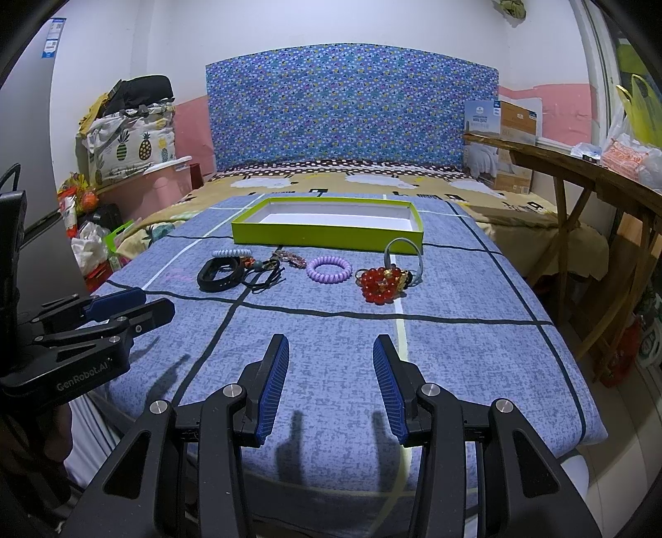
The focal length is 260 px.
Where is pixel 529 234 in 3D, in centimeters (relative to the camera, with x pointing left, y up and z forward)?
(-65.3, 14.2, 63.1)

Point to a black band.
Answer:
[219, 273]

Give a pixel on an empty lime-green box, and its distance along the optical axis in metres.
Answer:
(327, 236), 0.339 metres

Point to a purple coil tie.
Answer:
(329,269)

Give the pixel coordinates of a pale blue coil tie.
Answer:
[232, 252]

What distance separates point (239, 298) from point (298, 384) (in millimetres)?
122

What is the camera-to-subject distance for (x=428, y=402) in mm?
69

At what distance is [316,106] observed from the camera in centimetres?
131.4

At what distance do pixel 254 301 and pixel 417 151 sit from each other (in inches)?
62.07

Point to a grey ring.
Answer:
[404,255]

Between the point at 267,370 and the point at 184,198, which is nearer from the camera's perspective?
the point at 267,370

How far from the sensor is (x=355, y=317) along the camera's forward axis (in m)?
0.226

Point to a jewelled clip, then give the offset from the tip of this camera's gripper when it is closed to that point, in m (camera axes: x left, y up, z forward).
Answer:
(292,257), offset (0.048, 0.063, 0.192)

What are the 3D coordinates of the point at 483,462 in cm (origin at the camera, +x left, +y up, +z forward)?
(-4.9, -5.8, 5.3)

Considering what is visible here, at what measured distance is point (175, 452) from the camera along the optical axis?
0.174 ft

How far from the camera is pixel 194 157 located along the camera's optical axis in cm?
147.1

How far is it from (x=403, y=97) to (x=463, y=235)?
53.75 inches

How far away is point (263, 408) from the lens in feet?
0.239

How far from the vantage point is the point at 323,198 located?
0.466 metres

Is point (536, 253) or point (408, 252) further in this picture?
point (536, 253)

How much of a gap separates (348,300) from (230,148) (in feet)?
5.441

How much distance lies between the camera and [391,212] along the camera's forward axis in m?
0.450

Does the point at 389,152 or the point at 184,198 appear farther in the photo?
the point at 389,152
